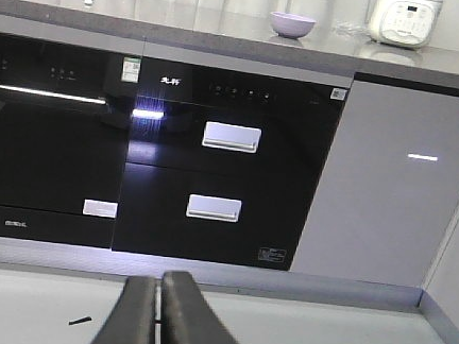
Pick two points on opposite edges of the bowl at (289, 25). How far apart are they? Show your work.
True span ≈ 10.9 cm
Edge pixels: (271, 22), (310, 29)
Apparent span = sqrt((310 - 271)^2 + (29 - 22)^2) = 40 px
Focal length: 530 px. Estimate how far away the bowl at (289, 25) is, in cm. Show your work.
Distance from the camera = focal length * true span / apparent span = 530 * 10.9 / 40 = 144.4 cm
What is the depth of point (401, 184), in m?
1.597
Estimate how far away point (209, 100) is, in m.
1.458
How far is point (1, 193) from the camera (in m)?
1.543
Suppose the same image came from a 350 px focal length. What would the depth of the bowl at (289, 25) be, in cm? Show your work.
Distance from the camera = focal length * true span / apparent span = 350 * 10.9 / 40 = 95.4 cm
